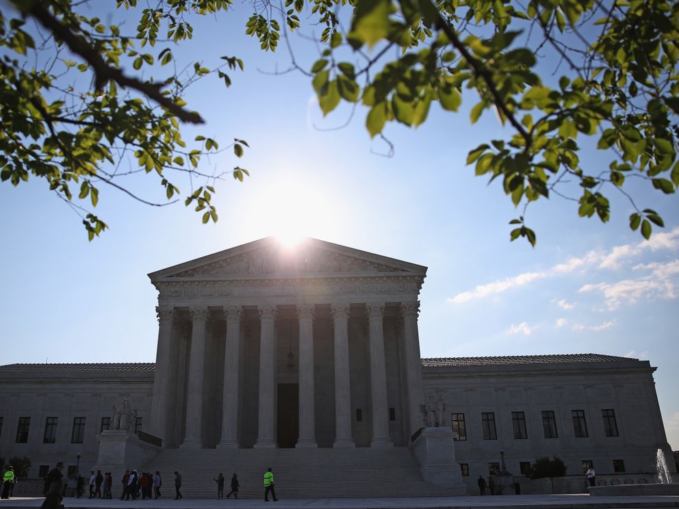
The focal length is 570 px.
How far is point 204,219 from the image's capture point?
9.30 meters

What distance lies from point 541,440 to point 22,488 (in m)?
39.7

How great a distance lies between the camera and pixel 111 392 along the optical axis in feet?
164

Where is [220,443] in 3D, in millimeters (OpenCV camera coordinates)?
(-7932, 12601, 37245)

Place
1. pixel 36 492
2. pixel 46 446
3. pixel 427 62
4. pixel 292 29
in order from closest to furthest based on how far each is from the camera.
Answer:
pixel 427 62 < pixel 292 29 < pixel 36 492 < pixel 46 446

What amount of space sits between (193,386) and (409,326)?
1580cm

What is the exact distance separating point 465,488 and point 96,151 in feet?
94.3

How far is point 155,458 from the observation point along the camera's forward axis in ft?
115

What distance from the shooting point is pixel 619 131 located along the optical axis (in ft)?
21.9

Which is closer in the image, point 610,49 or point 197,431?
point 610,49

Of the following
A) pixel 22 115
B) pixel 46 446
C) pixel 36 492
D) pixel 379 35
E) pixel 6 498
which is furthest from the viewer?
pixel 46 446

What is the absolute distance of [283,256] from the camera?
42.7 meters

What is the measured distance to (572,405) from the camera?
50090 millimetres

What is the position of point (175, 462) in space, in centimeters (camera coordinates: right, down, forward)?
(-1024, 1296, 3471)

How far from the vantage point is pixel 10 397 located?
49511 mm

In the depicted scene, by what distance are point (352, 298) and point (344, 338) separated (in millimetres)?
2989

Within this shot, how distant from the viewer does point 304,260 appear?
4257 centimetres

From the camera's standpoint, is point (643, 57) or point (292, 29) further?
point (292, 29)

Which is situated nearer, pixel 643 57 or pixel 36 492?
pixel 643 57

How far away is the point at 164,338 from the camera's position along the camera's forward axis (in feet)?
133

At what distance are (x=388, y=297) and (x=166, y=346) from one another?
1649 centimetres

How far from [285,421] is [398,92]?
42.2 metres

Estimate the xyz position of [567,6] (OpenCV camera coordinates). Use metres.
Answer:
(1.91, -2.09, 4.91)
